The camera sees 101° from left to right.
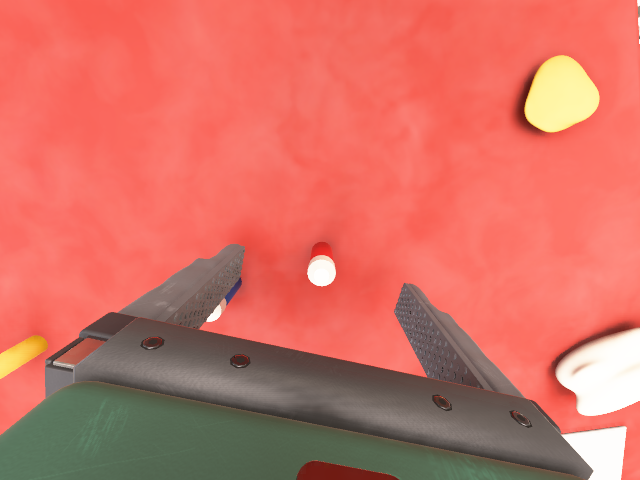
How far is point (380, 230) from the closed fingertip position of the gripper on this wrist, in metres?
0.072

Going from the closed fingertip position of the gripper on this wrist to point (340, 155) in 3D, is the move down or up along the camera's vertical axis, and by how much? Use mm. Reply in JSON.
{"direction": "up", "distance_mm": 94}

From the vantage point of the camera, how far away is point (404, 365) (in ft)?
0.829

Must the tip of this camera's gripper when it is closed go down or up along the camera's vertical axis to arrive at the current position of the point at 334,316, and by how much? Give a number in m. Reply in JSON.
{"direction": "down", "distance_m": 0.042}

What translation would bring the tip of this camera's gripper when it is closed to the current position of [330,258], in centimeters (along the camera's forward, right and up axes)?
(0.2, 0.6, 1.5)

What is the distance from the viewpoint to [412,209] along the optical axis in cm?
21.7

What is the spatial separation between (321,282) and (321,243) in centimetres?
5.1

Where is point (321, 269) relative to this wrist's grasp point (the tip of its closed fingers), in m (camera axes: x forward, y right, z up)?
(-0.012, 0.000, 0.009)

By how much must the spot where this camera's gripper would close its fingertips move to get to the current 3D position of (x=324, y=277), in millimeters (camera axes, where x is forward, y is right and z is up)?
(-10, 2, 3)

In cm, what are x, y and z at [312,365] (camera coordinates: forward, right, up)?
(6.7, -0.2, -3.2)

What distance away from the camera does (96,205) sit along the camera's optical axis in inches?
8.61

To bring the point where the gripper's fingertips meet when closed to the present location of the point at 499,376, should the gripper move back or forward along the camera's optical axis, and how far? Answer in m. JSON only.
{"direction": "back", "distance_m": 0.083}

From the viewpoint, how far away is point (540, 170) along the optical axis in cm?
20.8

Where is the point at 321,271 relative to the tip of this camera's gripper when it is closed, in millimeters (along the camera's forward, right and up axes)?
(-11, 0, 7)

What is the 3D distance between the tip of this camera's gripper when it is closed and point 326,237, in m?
0.050

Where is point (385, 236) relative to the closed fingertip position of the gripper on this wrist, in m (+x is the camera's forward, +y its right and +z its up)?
(0.039, 0.054, 0.031)

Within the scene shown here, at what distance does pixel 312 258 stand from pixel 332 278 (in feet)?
0.073

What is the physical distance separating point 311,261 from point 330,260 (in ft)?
0.043

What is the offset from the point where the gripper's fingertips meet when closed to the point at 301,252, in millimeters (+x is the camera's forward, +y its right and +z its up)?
(43, -17, 17)

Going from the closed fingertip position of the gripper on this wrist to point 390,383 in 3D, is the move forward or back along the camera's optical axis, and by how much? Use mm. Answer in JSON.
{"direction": "back", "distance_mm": 116}
